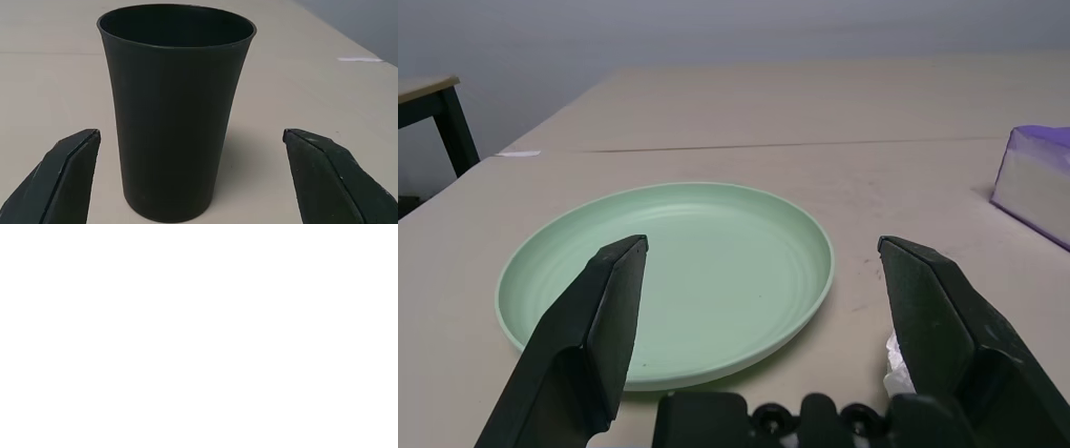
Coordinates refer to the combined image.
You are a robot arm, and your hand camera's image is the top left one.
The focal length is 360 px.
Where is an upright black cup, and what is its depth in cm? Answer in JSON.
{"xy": [176, 112], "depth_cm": 18.2}
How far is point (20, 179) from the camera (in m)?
0.26
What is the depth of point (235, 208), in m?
0.24
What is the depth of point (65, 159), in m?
0.10
